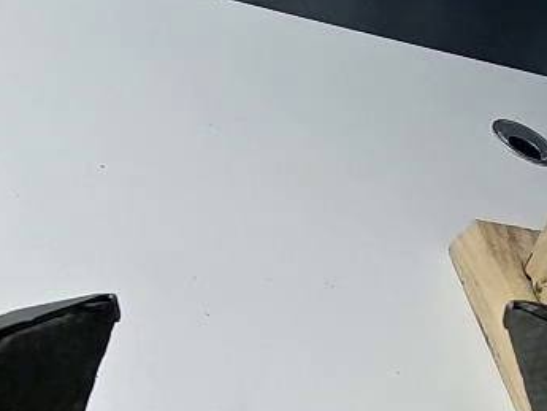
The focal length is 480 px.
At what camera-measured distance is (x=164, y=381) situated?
159 mm

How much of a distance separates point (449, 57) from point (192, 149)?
0.988 feet

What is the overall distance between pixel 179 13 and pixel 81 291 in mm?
240

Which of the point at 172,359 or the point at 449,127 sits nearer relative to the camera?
the point at 172,359

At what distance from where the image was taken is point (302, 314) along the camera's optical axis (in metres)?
0.195

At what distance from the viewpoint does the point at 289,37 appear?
386 mm

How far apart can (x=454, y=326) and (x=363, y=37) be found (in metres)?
0.293

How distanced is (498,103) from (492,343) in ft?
0.911

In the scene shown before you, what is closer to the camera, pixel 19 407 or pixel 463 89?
pixel 19 407

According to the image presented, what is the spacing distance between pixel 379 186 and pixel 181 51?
0.149 metres

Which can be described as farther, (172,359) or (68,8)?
(68,8)

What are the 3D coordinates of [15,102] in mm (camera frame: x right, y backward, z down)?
(-118, -249, -45)

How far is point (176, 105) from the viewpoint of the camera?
0.283m

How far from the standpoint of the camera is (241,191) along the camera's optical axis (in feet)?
0.803

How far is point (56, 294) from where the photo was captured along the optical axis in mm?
177

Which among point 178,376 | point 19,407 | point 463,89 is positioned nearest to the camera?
point 19,407

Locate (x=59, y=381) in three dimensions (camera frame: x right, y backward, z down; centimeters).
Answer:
(-3.5, -8.0, 2.9)

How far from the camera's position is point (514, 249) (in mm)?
234

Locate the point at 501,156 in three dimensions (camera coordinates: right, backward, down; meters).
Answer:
(0.170, -0.353, -0.037)

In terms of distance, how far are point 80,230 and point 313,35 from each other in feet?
0.874

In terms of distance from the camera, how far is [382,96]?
0.365 meters

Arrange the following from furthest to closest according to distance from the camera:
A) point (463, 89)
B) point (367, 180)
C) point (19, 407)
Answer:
point (463, 89), point (367, 180), point (19, 407)

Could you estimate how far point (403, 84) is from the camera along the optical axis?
388mm
